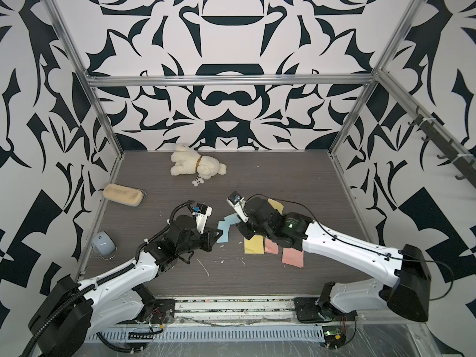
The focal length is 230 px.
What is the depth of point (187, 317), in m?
0.741
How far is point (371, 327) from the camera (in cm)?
72.6
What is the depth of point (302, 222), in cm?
54.6
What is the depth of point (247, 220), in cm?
67.5
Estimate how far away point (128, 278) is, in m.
0.508
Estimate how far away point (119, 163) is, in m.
1.218
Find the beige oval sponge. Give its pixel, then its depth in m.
(119, 193), 0.997 m
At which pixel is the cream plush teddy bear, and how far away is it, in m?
(184, 159), 1.054 m
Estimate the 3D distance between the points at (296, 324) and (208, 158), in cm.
72.1
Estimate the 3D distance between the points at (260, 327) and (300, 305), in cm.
15.1
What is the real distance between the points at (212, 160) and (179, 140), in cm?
25.8
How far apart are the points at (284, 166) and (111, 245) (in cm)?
88.1
